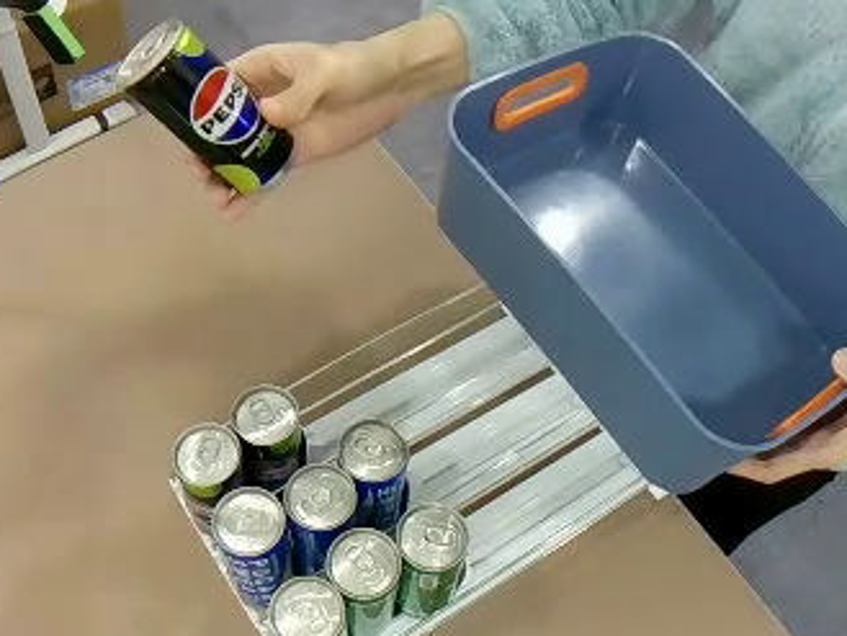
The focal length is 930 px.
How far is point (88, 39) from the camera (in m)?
1.81
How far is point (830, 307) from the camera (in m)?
0.63
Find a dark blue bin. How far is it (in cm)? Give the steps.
Pixel: (652, 256)
Edge pixels: (514, 69), (812, 431)
Size in pixels = sqrt((812 - 514)**2 + (431 - 69)**2) = 469 px
True size ~ 30.0 cm
Distance = focal length * true size / size in pixels = 930 * 30.0 / 469 = 59.5 cm
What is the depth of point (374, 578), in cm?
62.3
